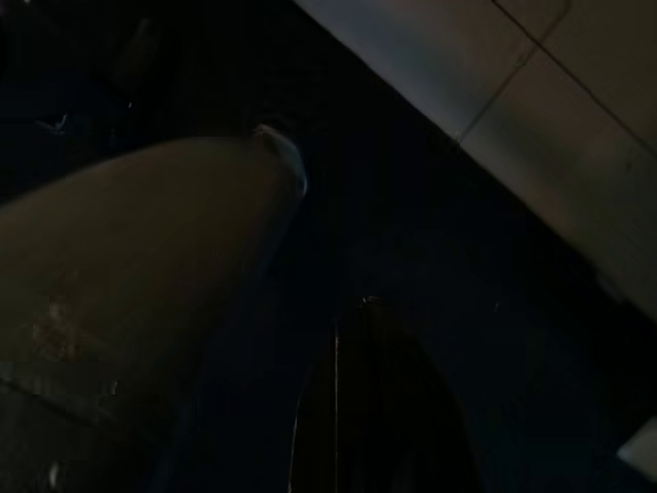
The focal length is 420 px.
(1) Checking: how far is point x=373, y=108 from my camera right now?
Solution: roughly 61.5 cm
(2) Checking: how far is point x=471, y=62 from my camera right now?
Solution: roughly 62.0 cm
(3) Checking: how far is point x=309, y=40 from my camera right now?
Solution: roughly 59.6 cm
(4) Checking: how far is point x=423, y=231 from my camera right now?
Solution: roughly 64.3 cm
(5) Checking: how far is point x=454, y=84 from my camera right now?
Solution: roughly 62.2 cm
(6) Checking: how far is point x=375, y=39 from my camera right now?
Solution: roughly 60.4 cm
